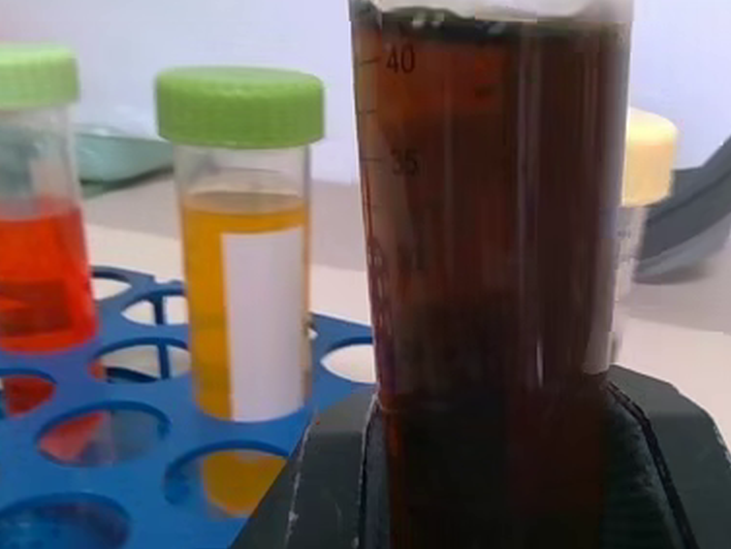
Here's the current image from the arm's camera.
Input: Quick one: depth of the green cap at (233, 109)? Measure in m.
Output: ~0.152 m.
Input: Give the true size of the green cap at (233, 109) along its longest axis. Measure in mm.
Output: ~34 mm.
